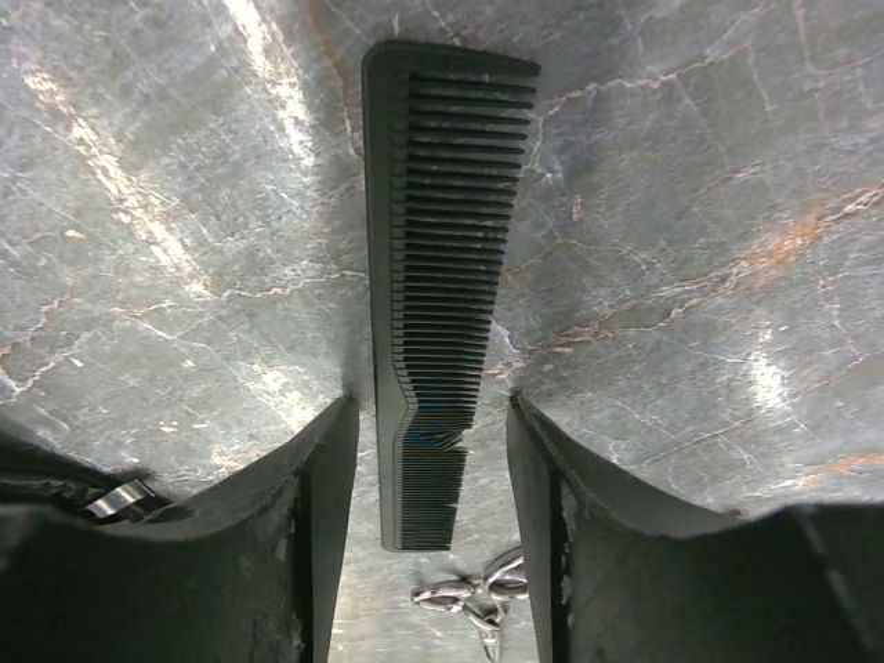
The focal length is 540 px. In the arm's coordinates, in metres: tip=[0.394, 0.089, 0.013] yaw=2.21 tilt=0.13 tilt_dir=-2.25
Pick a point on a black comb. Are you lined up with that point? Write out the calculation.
Black comb: pixel (446, 109)
Spot straight below the gripper: (432, 408)
Error right in the image ≈ 0.003 m
Error up in the image ≈ 0.081 m
Image right, in the arm's axes = (cos(yaw), sin(yaw)) = (cos(2.21), sin(2.21)) = (-0.597, 0.803)
Image up, in the arm's axes = (-sin(yaw), cos(yaw)) = (-0.803, -0.597)
Move = error right × image right + error up × image up = 0.003 × (-0.597, 0.803) + 0.081 × (-0.803, -0.597) = (-0.067, -0.046) m
New position = tip + move = (0.394, 0.089) + (-0.067, -0.046) = (0.327, 0.043) m
Length of the move = √((-0.067)² + (-0.046)²) = 0.081 m
Lined up (within 0.02 m)? 0.081 ≥ 0.02, so no
